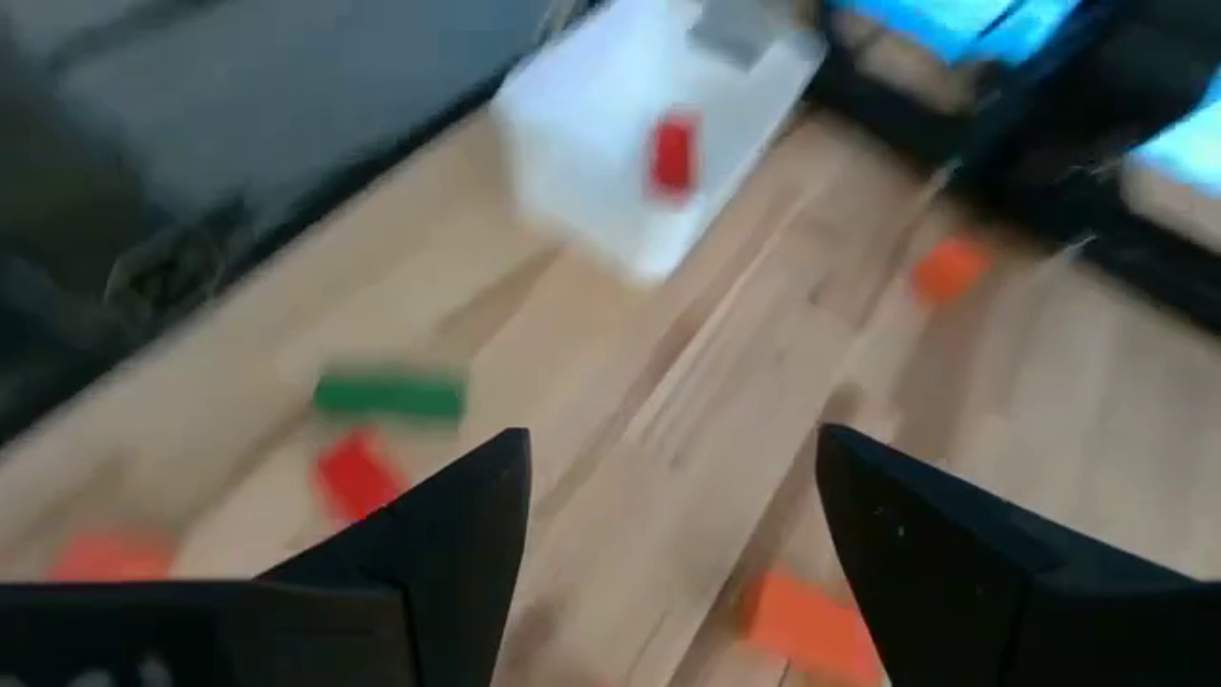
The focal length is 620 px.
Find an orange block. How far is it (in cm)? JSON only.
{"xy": [951, 268], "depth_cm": 41.5}
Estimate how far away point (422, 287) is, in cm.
37.2
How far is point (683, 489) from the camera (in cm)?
33.5
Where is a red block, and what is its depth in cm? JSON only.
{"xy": [363, 483], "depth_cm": 28.6}
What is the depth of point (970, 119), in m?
0.500
